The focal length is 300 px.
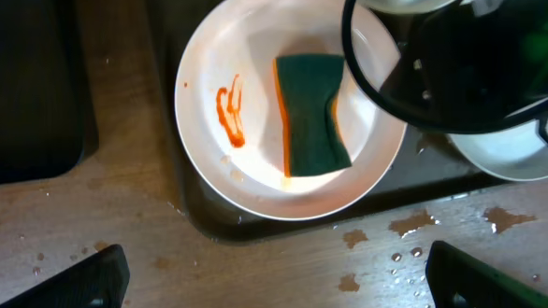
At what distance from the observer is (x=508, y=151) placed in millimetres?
288

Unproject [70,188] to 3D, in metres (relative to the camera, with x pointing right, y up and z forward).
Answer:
(-0.161, -0.027, 0.241)

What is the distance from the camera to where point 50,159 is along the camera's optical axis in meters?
0.235

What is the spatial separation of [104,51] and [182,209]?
13.9 cm

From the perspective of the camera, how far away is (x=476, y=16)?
0.501 ft

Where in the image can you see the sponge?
(312, 115)

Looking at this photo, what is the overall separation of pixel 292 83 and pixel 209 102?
71 mm

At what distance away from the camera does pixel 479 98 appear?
158 millimetres

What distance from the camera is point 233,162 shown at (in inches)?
10.03

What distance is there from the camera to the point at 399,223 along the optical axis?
11.05 inches

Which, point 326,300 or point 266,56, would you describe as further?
point 326,300

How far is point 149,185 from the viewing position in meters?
0.249

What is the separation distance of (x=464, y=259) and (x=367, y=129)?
7.90 inches

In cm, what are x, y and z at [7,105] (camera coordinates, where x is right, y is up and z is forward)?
(-20.0, 3.7, 22.9)

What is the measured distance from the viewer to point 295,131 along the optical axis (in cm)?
22.9

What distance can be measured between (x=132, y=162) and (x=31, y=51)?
110 mm

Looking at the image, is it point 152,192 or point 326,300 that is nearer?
point 152,192
